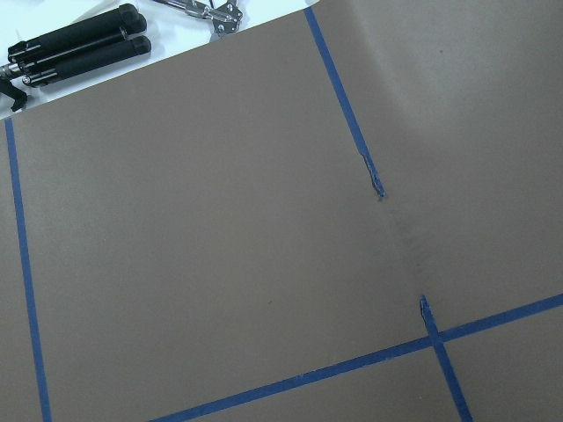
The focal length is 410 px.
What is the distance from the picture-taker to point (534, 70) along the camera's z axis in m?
0.441

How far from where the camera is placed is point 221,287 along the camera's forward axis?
436 millimetres

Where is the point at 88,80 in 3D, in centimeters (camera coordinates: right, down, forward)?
(-30.4, -20.9, 64.1)

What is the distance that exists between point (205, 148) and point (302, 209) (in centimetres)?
13.6

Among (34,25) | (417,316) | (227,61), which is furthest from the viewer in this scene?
(34,25)

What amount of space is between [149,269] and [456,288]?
32.1 cm

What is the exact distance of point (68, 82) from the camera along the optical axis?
645 millimetres

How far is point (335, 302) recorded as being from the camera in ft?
1.363

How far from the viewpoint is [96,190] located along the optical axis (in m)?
0.483

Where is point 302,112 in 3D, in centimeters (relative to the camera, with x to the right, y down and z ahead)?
(2.3, -11.5, 46.9)

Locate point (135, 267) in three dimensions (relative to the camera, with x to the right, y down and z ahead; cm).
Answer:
(-16.3, 6.0, 45.5)

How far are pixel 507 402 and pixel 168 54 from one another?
62.4 centimetres

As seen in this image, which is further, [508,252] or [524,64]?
[524,64]

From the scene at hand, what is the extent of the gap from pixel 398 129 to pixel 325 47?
0.442 feet

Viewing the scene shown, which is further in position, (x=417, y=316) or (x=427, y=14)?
(x=427, y=14)

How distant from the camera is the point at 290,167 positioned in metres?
0.456

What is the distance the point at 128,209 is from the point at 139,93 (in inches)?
5.82

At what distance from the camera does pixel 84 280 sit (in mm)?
460

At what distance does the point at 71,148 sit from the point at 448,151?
17.31 inches

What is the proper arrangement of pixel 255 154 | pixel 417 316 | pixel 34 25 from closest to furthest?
pixel 417 316
pixel 255 154
pixel 34 25

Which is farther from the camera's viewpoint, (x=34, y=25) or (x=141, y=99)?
(x=34, y=25)

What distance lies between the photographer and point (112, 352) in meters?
0.436

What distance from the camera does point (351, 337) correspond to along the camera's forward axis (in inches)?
15.97
